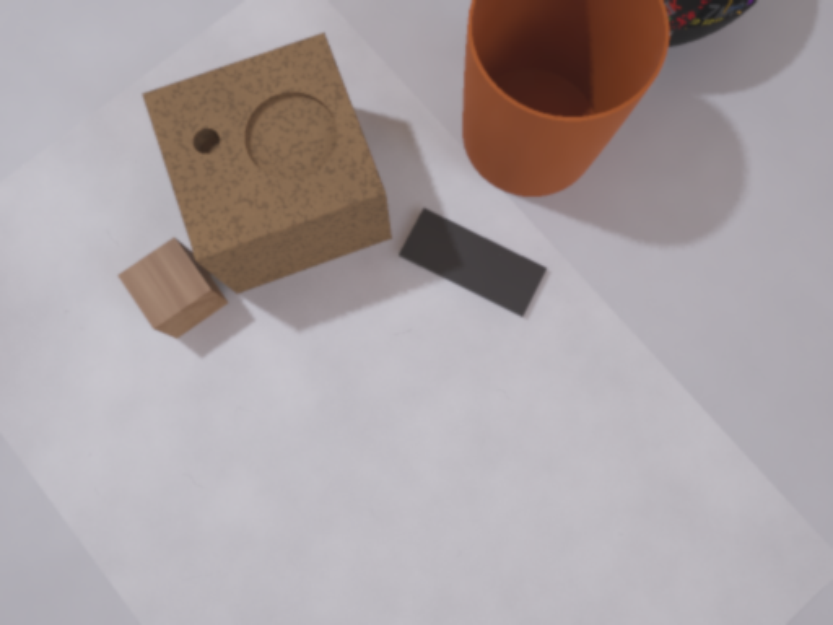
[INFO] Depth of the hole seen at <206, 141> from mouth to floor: 0.9 centimeters
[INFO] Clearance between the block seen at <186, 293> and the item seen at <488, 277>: 7.9 centimeters
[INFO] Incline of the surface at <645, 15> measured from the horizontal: 89 degrees
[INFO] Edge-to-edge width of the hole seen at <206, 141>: 1.0 centimeters
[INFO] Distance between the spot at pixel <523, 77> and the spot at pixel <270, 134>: 12.9 centimeters
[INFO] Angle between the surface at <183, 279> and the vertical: 90 degrees
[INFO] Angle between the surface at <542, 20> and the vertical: 2 degrees
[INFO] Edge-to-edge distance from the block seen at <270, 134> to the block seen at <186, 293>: 0.5 centimeters
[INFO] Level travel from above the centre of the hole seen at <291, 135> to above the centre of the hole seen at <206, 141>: 3.2 centimeters
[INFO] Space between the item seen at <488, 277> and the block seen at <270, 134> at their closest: 0.6 centimeters
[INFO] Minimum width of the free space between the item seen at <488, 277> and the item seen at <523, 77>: 2.4 centimeters
